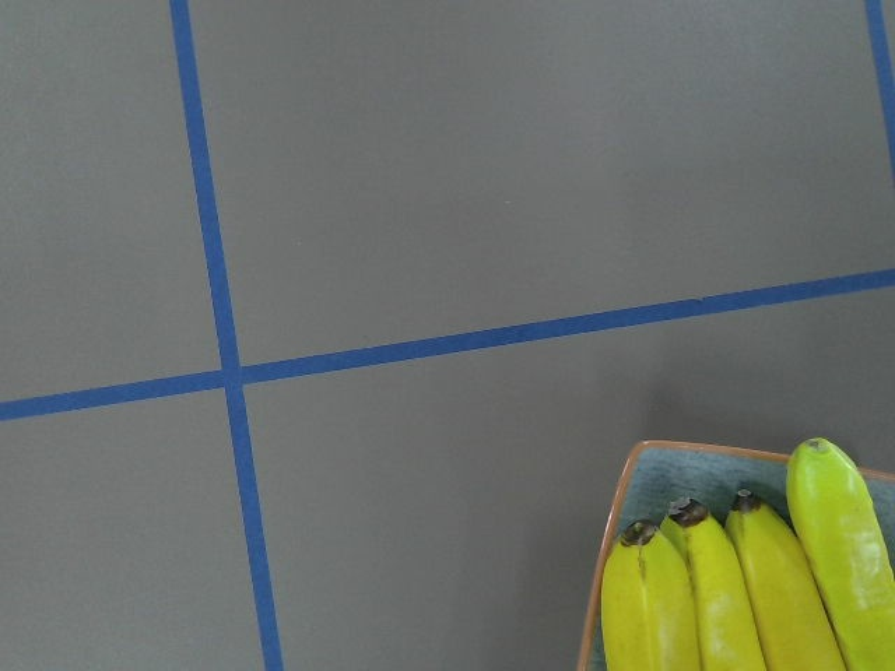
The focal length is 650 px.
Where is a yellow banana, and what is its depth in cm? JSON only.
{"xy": [828, 496], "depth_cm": 28.8}
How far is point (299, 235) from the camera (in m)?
0.37
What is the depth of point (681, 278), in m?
0.38
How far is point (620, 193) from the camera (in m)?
0.38
